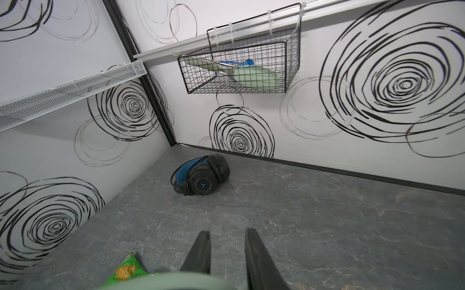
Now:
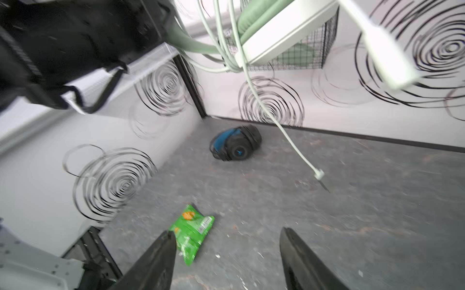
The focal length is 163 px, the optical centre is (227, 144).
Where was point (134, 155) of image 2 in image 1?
[75, 186]
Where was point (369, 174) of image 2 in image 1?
[344, 213]
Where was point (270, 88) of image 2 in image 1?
[240, 117]
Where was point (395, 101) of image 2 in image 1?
[360, 134]
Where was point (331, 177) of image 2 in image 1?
[305, 216]
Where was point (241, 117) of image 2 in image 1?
[212, 146]
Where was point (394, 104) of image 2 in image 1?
[360, 137]
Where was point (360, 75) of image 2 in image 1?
[325, 107]
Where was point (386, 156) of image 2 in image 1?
[359, 192]
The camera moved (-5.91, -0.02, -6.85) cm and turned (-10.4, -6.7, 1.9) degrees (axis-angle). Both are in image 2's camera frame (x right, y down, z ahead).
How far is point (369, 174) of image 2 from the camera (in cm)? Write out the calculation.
Same point in image 1: (344, 213)
Lens distortion: small
Without the rotation = (344, 213) rotated by (10.4, 6.7, -1.9) degrees = (369, 181)
Parallax in y = 181 - 174 = 7 px, too small to triangulate
Depth by eye ~ 46.2 cm
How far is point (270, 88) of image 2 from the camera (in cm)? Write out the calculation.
Same point in image 1: (240, 117)
Lens distortion: small
Without the rotation = (240, 117) rotated by (10.4, 6.7, -1.9) degrees = (259, 84)
Parallax in x = 259 - 270 = -11 px
Pixels from centre = 259 - 227 = 32 px
Depth = (focal length * move right - pixels from centre * move ahead) / parallax = (163 * (-5.91) - 32 * (-6.85)) / (-11) = (-963.33 - (-219.2)) / (-11) = -744.13 / (-11) = 67.6 cm
